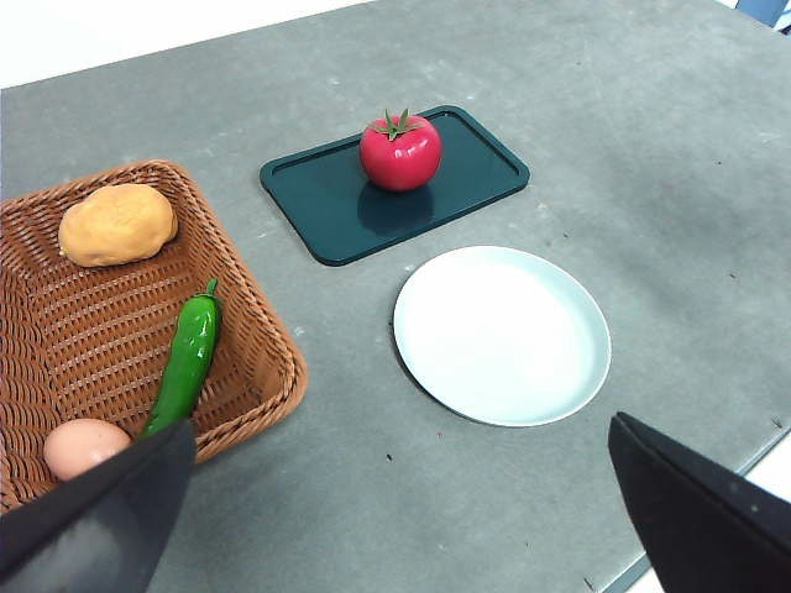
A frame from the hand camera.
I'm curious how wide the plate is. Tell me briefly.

Somewhere near 0.188 m.

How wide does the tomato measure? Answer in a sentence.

That'd be about 0.084 m.

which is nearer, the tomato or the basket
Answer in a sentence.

The basket is in front.

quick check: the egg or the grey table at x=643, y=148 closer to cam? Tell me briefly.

The egg, I think.

